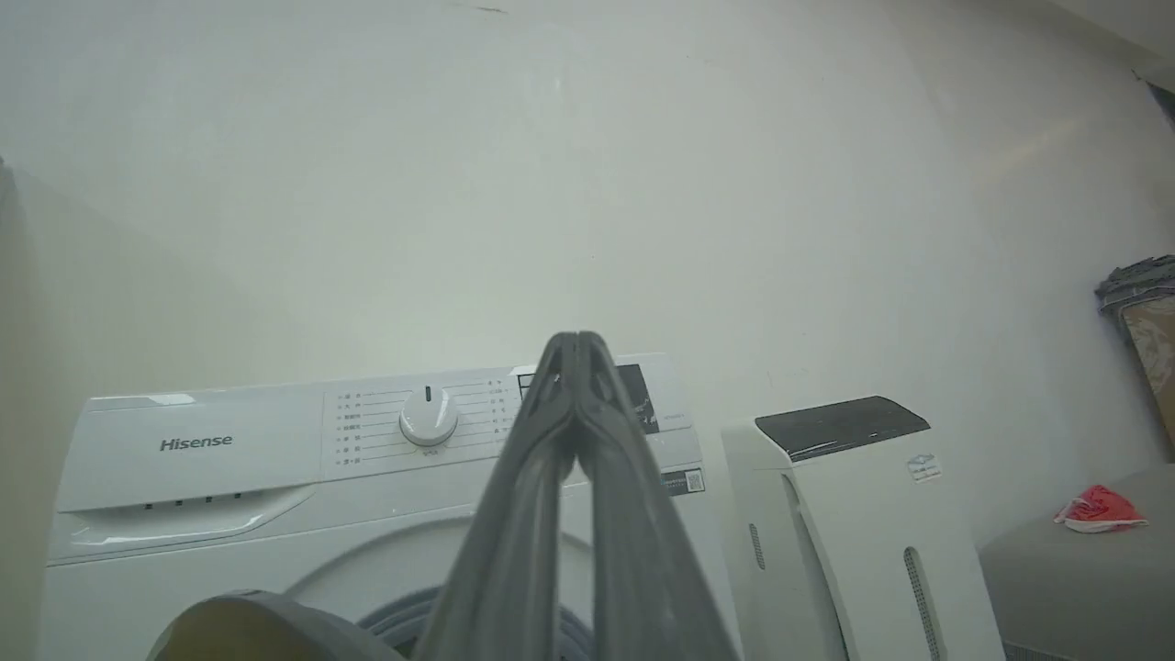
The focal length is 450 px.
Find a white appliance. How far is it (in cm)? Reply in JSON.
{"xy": [867, 579], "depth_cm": 71.2}
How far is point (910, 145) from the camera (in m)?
1.492
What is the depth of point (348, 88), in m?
1.053
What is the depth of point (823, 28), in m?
1.529
